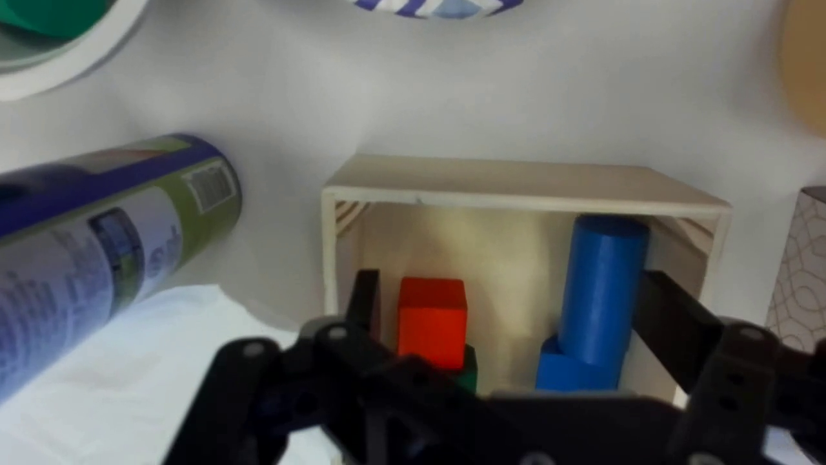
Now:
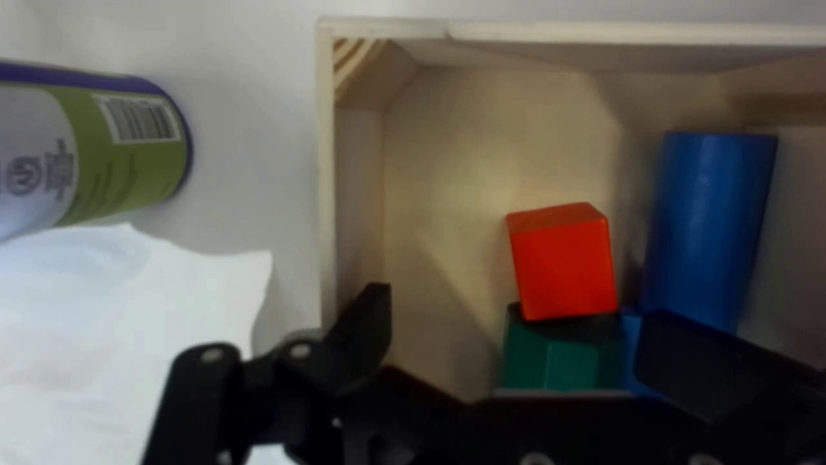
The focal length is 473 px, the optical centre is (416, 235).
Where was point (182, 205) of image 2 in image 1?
[231, 242]
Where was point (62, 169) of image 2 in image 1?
[174, 249]
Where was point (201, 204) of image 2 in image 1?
[248, 242]
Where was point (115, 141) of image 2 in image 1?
[200, 212]
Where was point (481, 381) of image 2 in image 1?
hidden
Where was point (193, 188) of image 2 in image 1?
[241, 229]
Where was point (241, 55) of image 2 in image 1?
[290, 124]
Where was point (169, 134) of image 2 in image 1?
[229, 192]
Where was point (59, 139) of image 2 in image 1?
[172, 226]
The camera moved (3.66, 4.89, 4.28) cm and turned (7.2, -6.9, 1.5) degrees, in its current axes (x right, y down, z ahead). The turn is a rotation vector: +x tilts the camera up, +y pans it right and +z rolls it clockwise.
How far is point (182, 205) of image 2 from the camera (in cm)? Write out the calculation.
In image 1: (231, 242)
Lens distortion: small
Without the rotation = (231, 242) rotated by (-7.2, 6.9, -1.5) degrees = (294, 305)
Parallax in x = 294 - 182 = 112 px
Pixels from centre = 294 - 416 = -122 px
Depth = (focal length * move right - pixels from centre * move ahead) / parallax = (473 * 3.66 - (-122) * 4.28) / 112 = (1731.18 - (-522.16)) / 112 = 2253.34 / 112 = 20.1 cm
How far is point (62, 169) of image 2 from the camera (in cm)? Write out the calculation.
In image 1: (174, 249)
Lens distortion: small
Without the rotation = (174, 249) rotated by (-7.2, 6.9, -1.5) degrees = (241, 312)
Parallax in x = 241 - 62 = 179 px
Pixels from centre = 241 - 416 = -175 px
Depth = (focal length * move right - pixels from centre * move ahead) / parallax = (473 * 3.66 - (-175) * 4.28) / 179 = (1731.18 - (-749)) / 179 = 2480.18 / 179 = 13.9 cm
